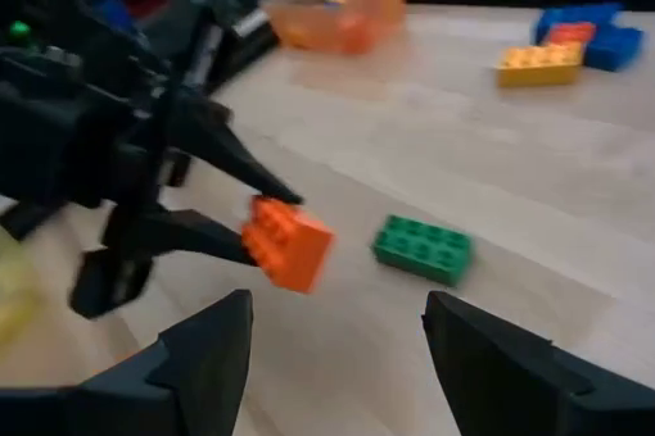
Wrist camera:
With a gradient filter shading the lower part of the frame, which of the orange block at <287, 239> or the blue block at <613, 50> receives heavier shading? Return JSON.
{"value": "the orange block"}
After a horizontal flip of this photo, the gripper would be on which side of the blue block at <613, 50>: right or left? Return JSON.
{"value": "right"}
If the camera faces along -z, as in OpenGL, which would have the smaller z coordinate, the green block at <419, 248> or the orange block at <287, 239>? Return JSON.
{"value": "the green block"}
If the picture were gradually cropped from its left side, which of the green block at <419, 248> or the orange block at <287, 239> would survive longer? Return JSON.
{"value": "the green block"}
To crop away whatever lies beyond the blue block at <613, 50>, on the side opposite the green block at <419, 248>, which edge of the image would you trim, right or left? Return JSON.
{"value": "right"}
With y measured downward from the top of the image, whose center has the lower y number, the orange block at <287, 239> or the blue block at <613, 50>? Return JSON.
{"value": "the blue block"}
